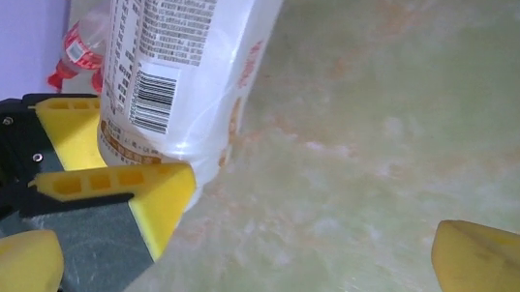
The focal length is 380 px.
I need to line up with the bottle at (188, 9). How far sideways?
1.9 centimeters left.
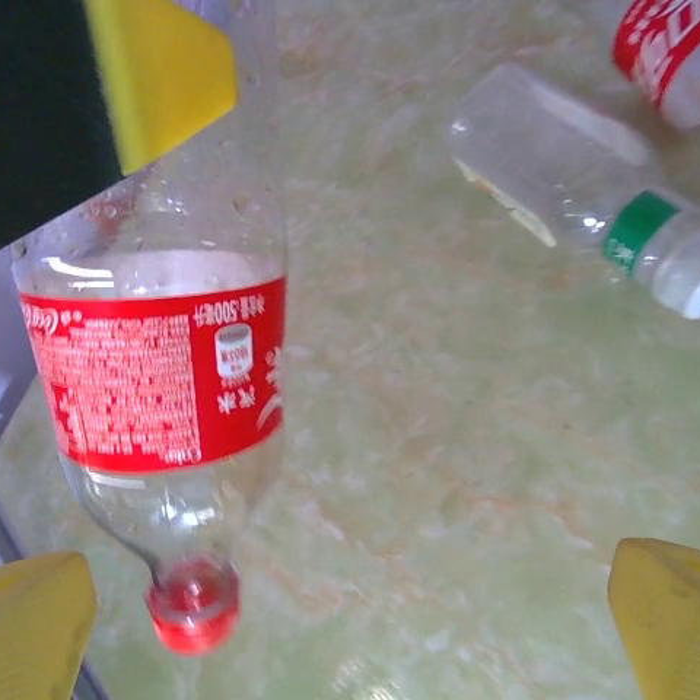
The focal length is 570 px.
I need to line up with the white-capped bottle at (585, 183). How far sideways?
11.2 centimeters right.
